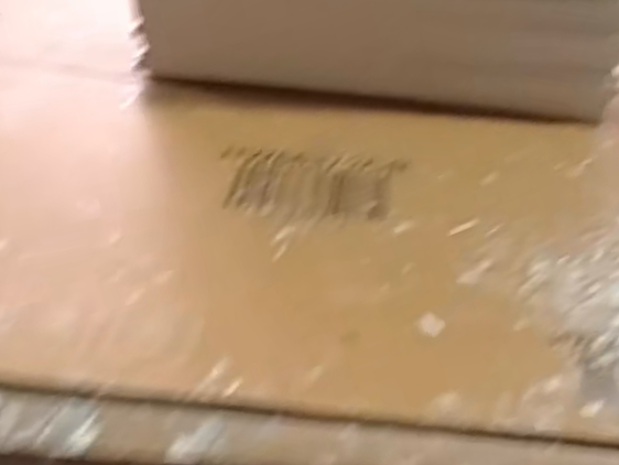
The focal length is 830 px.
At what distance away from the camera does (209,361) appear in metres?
0.627

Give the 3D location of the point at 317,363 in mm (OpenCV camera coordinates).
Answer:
(6, 98, 629)

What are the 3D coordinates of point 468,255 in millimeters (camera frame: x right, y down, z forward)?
(143, 20, 739)

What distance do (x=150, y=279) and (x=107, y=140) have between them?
23.5 cm

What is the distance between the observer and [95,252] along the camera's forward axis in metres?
0.728

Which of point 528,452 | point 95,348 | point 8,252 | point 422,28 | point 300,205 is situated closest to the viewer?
point 528,452

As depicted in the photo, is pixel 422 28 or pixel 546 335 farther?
pixel 422 28

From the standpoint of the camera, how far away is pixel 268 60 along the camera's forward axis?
990mm

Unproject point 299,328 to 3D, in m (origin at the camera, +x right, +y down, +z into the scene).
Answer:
(-0.008, 0.076, 0.661)

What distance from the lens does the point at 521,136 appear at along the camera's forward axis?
94.2cm

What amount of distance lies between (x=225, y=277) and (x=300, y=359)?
0.117 m

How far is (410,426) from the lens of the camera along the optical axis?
586 mm

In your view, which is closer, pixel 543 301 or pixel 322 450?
pixel 322 450

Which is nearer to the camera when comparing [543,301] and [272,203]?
[543,301]

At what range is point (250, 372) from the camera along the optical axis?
0.620m

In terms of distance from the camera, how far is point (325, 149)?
884 mm

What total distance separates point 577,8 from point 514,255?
1.022 ft

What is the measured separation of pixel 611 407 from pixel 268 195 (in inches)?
14.69

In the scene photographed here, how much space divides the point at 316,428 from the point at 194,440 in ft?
0.276

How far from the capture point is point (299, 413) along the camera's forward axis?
594 millimetres

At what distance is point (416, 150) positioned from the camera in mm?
890

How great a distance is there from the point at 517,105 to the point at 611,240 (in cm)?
25.3

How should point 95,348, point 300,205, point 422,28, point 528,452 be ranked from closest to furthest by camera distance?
point 528,452 < point 95,348 < point 300,205 < point 422,28
